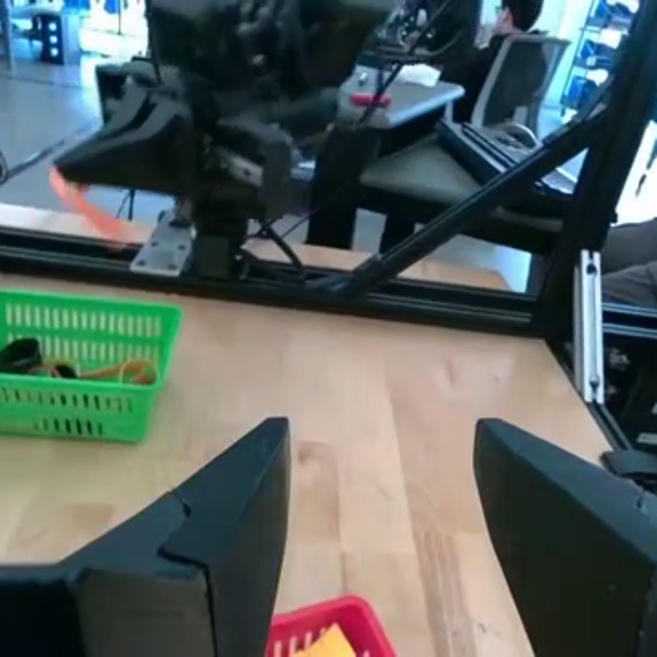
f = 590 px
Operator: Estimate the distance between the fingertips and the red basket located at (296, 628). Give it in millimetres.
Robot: approx 181 millimetres
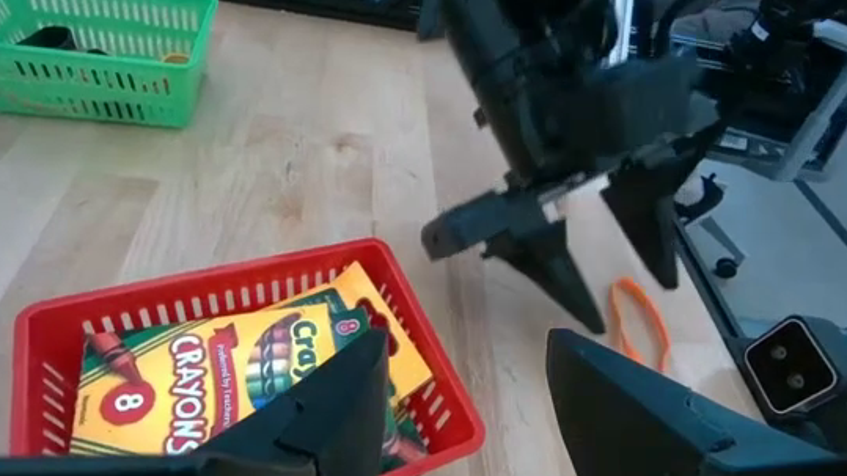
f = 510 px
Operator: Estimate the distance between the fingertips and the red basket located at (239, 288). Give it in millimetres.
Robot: approx 153 millimetres
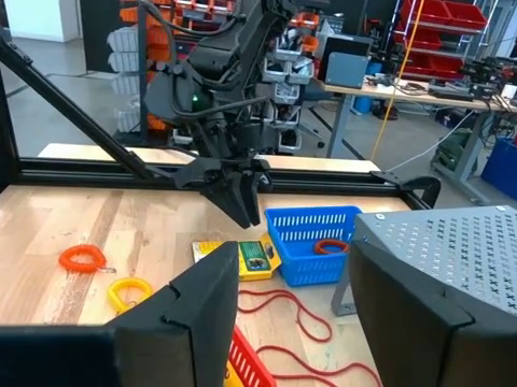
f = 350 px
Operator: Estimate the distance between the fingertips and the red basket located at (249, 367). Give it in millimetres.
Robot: approx 213 millimetres
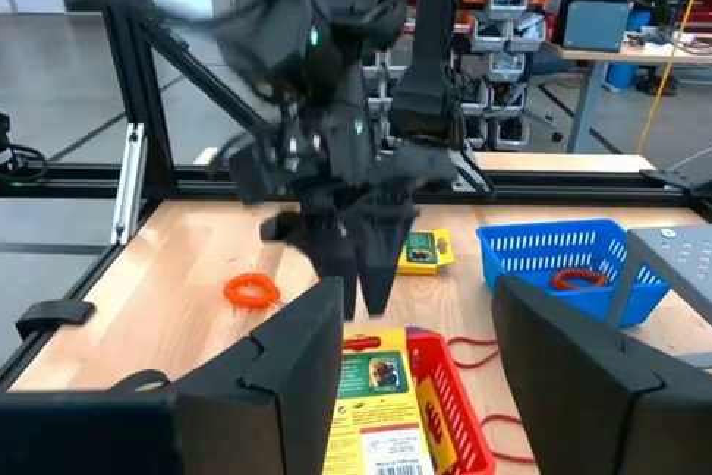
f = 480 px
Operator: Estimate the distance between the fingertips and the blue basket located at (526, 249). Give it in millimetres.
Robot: approx 413 millimetres
